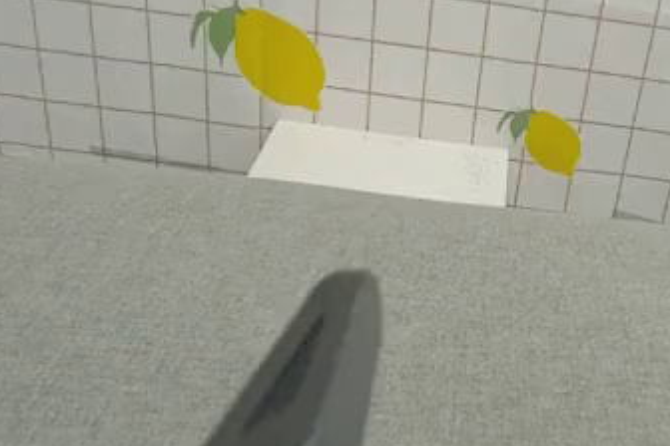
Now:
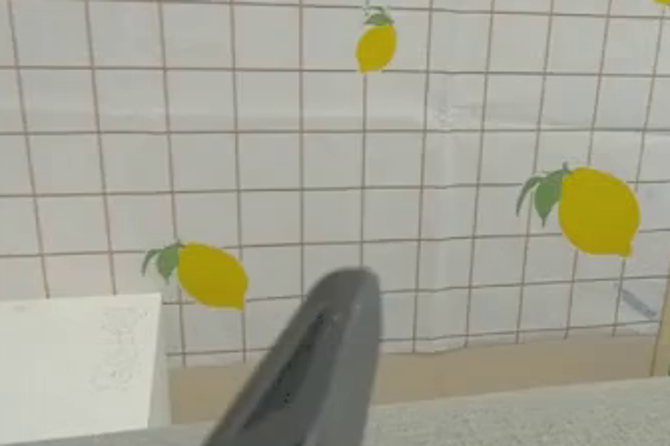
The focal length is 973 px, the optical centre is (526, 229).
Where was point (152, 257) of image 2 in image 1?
[508, 118]
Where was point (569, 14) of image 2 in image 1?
out of view
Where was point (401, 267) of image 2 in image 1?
out of view
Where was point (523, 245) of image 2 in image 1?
out of view
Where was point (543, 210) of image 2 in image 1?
out of view
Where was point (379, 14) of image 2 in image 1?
out of view
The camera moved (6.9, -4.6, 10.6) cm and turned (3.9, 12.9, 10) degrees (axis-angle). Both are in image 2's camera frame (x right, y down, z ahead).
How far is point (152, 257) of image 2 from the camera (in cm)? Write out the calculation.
Match in image 1: (508, 118)
Lens distortion: small
Without the rotation = (508, 118) rotated by (-3.9, -12.9, -10) degrees = (272, 207)
Disparity in x = 272 - 152 = 120 px
Pixels from centre = 272 - 526 = -254 px
Depth = (focal length · move right - pixels from centre · move ahead) / disparity = (973 · 6.9 - (-254) · 10.6) / 120 = (6713.7 - (-2692.4)) / 120 = 9406.1 / 120 = 78.4 cm
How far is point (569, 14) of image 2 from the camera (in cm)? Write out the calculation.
Match in image 1: out of view, so can't triangulate
Depth by eye ≈ 80.0 cm
